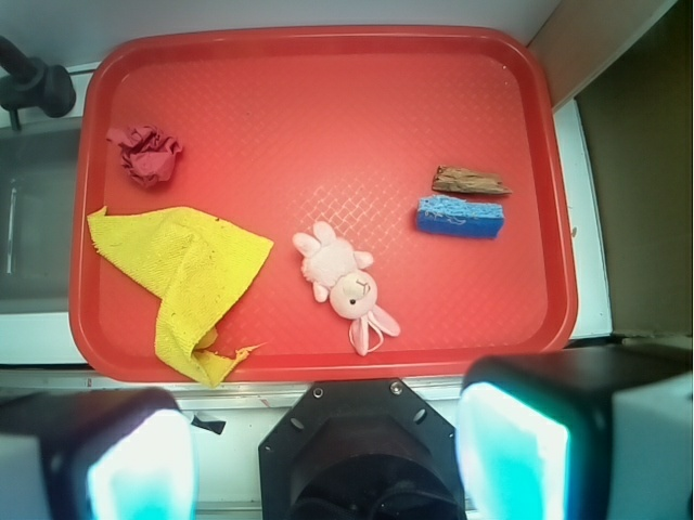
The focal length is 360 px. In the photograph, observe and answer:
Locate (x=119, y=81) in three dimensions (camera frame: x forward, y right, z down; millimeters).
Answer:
(311, -192, -168)

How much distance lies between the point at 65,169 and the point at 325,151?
0.236 m

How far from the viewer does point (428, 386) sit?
0.911 ft

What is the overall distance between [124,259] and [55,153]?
13.7cm

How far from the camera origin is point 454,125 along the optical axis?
1.027 ft

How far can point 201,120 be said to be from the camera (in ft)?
1.005

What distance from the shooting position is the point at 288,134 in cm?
30.8

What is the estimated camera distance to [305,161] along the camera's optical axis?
305 millimetres

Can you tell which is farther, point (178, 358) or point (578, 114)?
point (578, 114)

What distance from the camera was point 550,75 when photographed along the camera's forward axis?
30.7cm

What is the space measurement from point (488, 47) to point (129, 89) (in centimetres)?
33.1

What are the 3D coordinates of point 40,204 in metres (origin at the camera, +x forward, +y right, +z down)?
(0.306, -0.262, -0.056)

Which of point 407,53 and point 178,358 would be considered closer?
point 178,358

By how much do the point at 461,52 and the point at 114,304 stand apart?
0.378 m

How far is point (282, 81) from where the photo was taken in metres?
0.314

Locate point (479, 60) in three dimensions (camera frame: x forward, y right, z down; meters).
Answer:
(0.324, 0.141, -0.193)

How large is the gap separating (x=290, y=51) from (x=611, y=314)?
377 millimetres

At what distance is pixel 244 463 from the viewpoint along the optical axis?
0.272 metres

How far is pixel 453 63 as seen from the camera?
0.322 metres

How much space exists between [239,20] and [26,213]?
26.0cm
